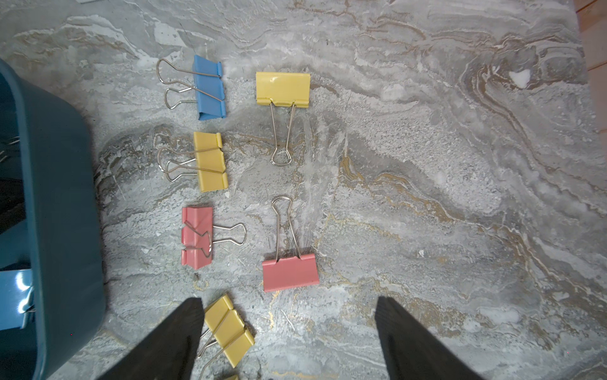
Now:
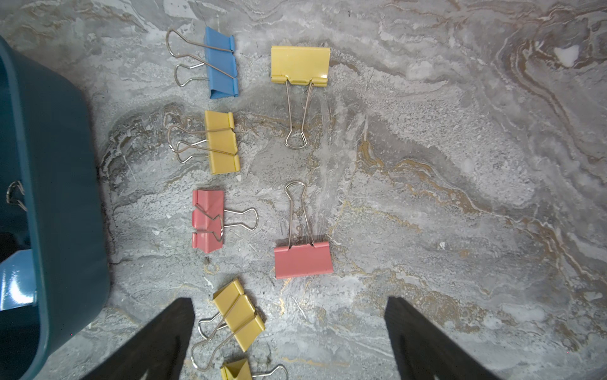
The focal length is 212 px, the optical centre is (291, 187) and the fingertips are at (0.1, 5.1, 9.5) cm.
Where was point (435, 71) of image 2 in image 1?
[407, 92]
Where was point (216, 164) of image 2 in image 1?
[204, 182]
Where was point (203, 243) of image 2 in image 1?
[192, 259]
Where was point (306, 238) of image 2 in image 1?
[293, 251]
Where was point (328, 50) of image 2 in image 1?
[309, 75]
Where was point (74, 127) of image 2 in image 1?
[70, 147]
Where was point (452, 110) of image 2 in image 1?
[423, 128]
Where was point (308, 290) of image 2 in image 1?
[296, 302]
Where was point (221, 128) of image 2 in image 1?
[209, 148]
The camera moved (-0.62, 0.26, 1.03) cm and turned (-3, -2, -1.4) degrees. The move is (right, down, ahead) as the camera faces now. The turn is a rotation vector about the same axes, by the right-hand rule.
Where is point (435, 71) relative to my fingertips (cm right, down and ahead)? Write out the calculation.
Match in image 1: (407, 92)
Lens distortion: small
Corrected for the turn = (407, 92) rotated by (3, 2, 1.4) degrees = (422, 79)
Parallax in x = 422 − 435 = -13 px
Pixels from centre = 422 − 291 = 131 px
Depth = (focal length × move right − pixels from centre × move ahead) / parallax = (212 × (-0.62) − 131 × 1.03) / (-13) = (-131.44 − 134.93) / (-13) = -266.37 / (-13) = 20.5 cm
Right of the camera ≈ 14.0 cm
Down from the camera ≈ -10.5 cm
Offset = (right, down, depth) − fingertips = (14.0, -10.5, 20.5) − (0.1, 5.1, 9.5) = (13.9, -15.6, 11.0) cm
If I closed now, would that point be between the fingertips? no
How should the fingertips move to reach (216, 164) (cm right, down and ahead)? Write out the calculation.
Match in image 1: (204, 182)
Lens distortion: small
Corrected for the turn = (204, 182) rotated by (3, 2, 1.4) degrees = (213, 169)
Parallax in y = 169 − 164 = 5 px, too small to triangulate
Depth ≈ 18.4 cm
Right of the camera = (x − centre x) × depth / focal length = (216 − 291) × 18.4 / 212 = -6.5 cm
Down from the camera = (y − centre y) × depth / focal length = (164 − 187) × 18.4 / 212 = -2.0 cm
Offset = (right, down, depth) − fingertips = (-6.5, -2.0, 18.4) − (0.1, 5.1, 9.5) = (-6.6, -7.1, 8.9) cm
If I closed now, would that point be between the fingertips? no
